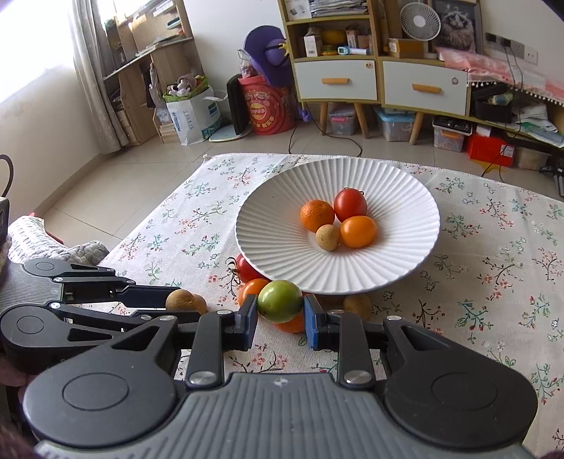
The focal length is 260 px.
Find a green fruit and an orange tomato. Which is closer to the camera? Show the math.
Green fruit: pixel (281, 302), depth ≈ 13.2 cm
Orange tomato: pixel (359, 230), depth ≈ 24.6 cm
Depths: 13.2 < 24.6
Closer to the camera: green fruit
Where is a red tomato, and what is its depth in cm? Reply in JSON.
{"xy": [349, 203], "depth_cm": 26.6}
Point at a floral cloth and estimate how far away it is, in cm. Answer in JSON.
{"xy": [488, 289], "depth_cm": 19.6}
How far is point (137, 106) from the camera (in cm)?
171.0
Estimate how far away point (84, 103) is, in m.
1.544
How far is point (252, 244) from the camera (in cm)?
25.0
